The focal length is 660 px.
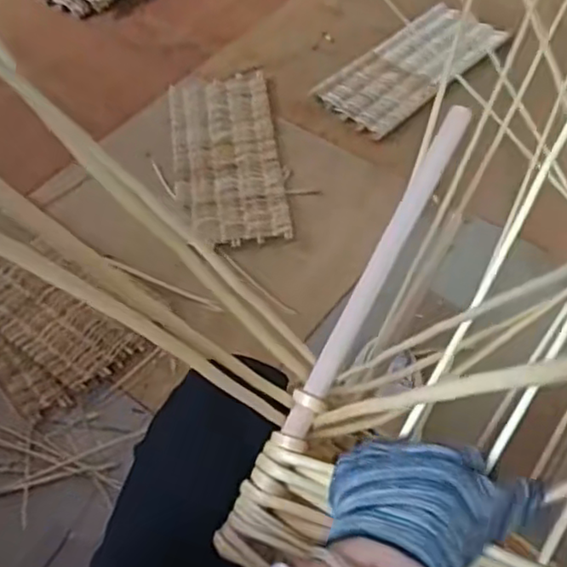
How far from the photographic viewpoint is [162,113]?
1347 mm

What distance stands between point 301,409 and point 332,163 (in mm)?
885

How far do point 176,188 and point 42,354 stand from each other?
37.3 cm

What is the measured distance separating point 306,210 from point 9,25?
1000 mm

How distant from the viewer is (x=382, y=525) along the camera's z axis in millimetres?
312

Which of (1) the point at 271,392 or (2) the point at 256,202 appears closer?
(1) the point at 271,392

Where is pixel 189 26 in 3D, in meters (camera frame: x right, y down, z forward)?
(-0.214, -0.589, 1.526)

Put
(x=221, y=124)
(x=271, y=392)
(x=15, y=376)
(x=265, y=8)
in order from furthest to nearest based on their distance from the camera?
(x=265, y=8)
(x=221, y=124)
(x=15, y=376)
(x=271, y=392)

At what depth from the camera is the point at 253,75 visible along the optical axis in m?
1.423

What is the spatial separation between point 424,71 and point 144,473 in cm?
122.4

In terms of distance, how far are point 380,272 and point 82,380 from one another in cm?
70.7

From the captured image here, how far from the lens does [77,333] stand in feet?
3.403

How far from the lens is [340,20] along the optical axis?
1.547 metres

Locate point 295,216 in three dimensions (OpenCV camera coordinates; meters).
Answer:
(0.023, -0.118, 1.165)

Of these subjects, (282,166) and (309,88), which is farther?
(309,88)

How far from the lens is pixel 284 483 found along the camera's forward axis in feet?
1.336

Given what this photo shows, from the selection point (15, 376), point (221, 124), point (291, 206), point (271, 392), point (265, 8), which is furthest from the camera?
point (265, 8)

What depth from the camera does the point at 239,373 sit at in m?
0.378

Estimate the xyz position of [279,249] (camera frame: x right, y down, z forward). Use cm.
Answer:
(-0.5, -5.7, 110.7)

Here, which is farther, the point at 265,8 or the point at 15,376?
the point at 265,8

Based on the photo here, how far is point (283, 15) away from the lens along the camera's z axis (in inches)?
61.56

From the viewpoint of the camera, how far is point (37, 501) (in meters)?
0.890

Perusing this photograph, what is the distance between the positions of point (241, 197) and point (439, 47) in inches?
24.48
